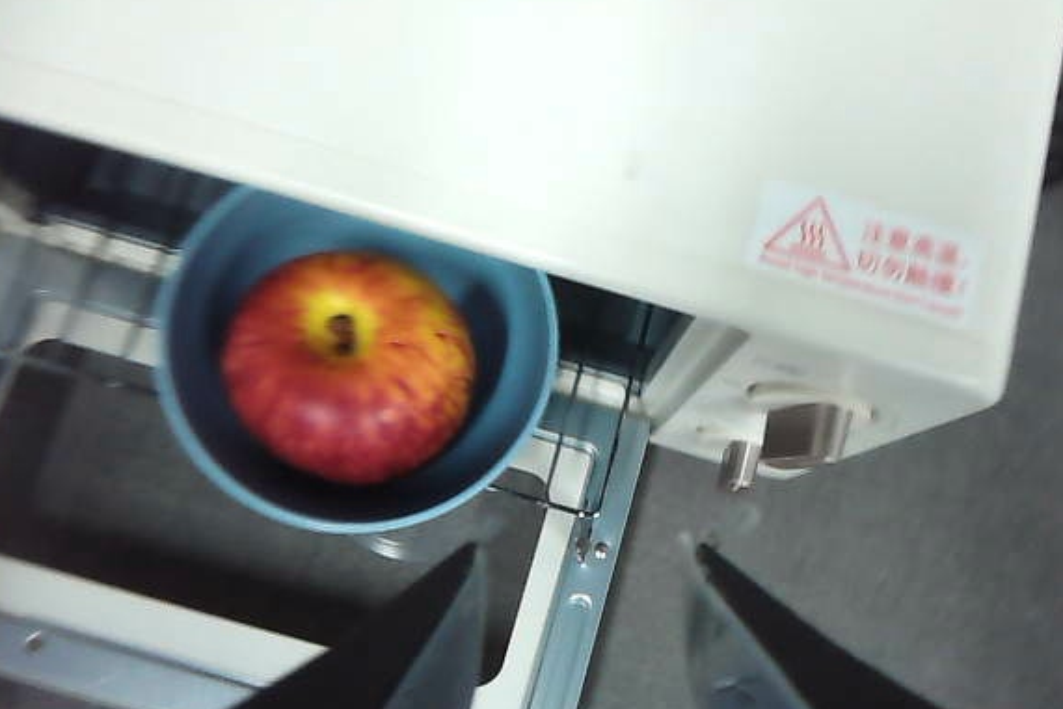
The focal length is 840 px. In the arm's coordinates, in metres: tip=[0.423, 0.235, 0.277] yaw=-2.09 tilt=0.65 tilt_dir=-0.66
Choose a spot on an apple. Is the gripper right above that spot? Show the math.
Apple: at (349, 369)
Spot straight below the gripper: (532, 604)
Offset right in the image ≈ -0.060 m
Offset up in the image ≈ 0.063 m
Image right, in the arm's axes = (cos(yaw), sin(yaw)) = (cos(-2.09), sin(-2.09)) = (-0.496, -0.868)
Image up, in the arm's axes = (-sin(yaw), cos(yaw)) = (0.868, -0.496)
Move = offset right × image right + offset up × image up = -0.060 × (-0.496, -0.868) + 0.063 × (0.868, -0.496) = (0.084, 0.021) m
New position = tip + move = (0.423, 0.235) + (0.084, 0.021) = (0.507, 0.256) m
Distance to move = √(0.084² + 0.021²) = 0.087 m
Lined up (within 0.02 m)? 0.087 ≥ 0.02, so no
